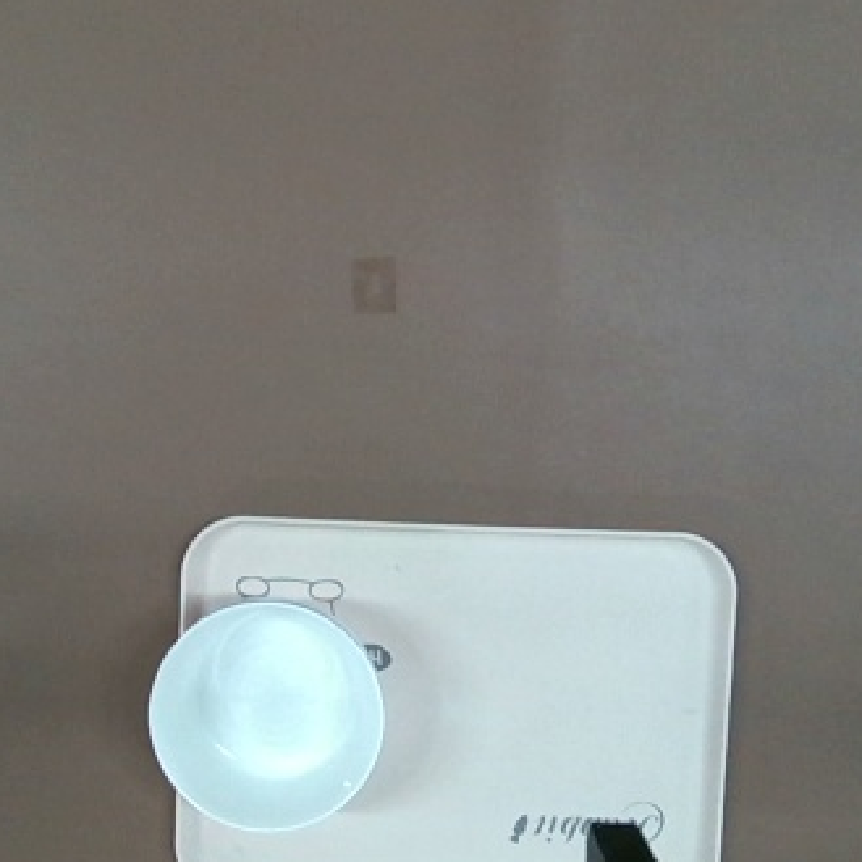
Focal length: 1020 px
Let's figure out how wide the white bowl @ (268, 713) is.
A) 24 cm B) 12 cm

B) 12 cm

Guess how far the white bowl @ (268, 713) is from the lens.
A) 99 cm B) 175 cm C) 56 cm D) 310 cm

C) 56 cm

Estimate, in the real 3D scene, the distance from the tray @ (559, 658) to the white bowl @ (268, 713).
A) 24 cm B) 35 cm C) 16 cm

C) 16 cm

